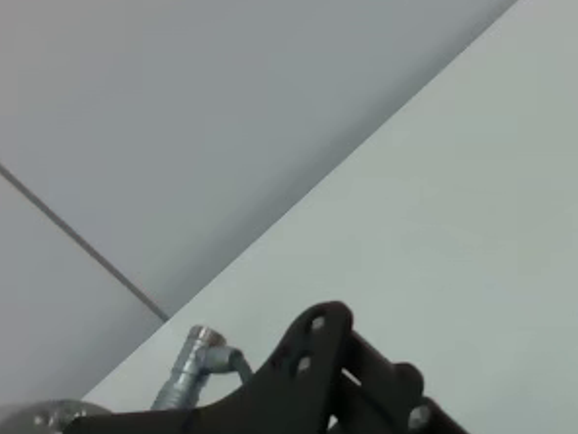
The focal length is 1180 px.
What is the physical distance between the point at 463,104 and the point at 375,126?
0.232 ft

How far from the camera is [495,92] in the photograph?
676 mm

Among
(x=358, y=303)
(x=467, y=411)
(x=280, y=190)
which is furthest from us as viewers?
(x=280, y=190)

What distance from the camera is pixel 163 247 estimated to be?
0.708 m

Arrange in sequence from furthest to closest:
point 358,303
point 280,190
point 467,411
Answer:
point 280,190 > point 358,303 > point 467,411

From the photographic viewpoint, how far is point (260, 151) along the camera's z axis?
0.712 m

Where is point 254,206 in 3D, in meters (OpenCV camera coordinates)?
(-0.021, -0.006, 0.723)

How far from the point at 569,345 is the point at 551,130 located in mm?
152

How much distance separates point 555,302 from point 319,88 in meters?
0.239

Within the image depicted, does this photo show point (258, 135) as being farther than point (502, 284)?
Yes

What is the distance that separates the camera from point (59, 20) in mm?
637

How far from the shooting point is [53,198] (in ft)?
2.196

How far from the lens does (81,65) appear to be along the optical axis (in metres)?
0.649

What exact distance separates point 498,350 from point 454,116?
19.5 centimetres

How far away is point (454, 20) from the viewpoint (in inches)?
28.95

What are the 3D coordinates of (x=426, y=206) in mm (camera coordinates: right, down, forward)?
(75, -6, 640)

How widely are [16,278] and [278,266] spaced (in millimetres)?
144

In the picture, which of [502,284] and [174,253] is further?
[174,253]

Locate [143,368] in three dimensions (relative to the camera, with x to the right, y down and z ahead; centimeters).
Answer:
(-8.4, 8.8, 69.5)

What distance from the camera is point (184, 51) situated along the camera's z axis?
26.37 inches

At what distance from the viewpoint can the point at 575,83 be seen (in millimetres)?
637

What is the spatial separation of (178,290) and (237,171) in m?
0.081

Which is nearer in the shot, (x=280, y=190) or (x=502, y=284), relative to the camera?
(x=502, y=284)
